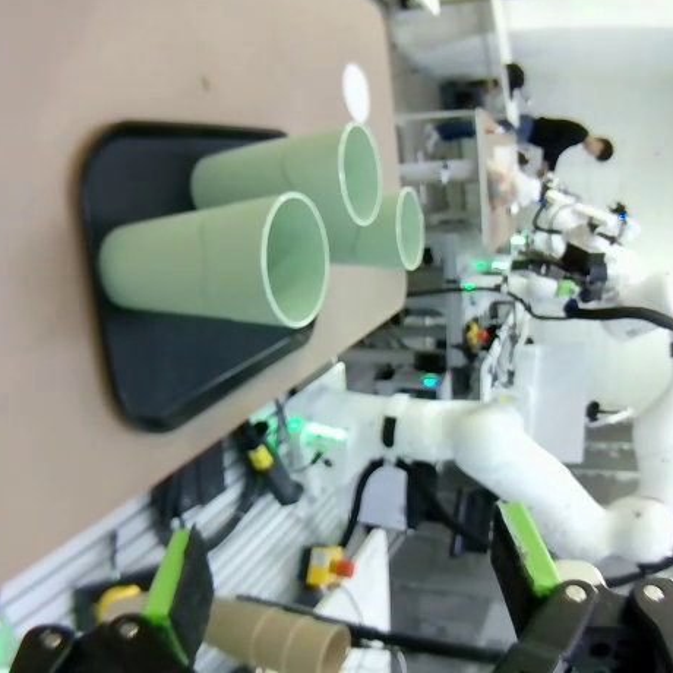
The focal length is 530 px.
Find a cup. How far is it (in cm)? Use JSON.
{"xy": [243, 262], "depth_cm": 30.8}
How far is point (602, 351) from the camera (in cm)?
451.4
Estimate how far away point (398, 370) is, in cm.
298.9
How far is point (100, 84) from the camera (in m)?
0.368
